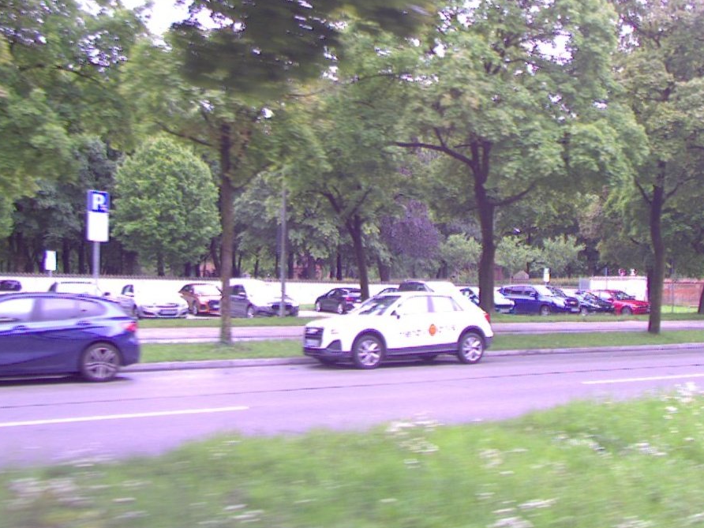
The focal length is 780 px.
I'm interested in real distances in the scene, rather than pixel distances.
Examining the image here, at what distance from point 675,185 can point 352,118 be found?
12.6m

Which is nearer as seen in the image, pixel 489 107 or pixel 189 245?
pixel 489 107

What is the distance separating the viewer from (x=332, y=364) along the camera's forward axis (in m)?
15.7

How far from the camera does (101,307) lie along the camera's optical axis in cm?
1308

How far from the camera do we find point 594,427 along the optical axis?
6.76 metres

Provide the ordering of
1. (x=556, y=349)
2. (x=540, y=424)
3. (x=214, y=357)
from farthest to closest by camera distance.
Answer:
(x=556, y=349), (x=214, y=357), (x=540, y=424)

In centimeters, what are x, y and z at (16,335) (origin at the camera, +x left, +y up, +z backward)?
(521, -107, -1206)

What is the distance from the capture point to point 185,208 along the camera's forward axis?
49.9 m

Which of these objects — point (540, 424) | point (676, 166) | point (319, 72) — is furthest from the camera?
point (676, 166)

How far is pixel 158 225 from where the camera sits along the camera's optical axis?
153ft

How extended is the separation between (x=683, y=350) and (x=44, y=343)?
1478 centimetres

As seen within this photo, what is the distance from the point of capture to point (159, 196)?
45905 mm

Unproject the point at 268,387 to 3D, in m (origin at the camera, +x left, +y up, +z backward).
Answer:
(1.26, -1.80, -11.70)

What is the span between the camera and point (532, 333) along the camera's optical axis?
2298 cm

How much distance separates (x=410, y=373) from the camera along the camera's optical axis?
44.0ft

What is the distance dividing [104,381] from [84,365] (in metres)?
0.42

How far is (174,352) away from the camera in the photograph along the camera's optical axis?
16365 mm

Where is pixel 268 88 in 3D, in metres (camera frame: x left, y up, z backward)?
(0.53, 1.08, -4.99)

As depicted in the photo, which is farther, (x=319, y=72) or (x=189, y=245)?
(x=189, y=245)

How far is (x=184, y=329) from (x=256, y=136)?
685 cm

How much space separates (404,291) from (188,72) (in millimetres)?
11175

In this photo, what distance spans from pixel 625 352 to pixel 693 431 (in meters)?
12.7
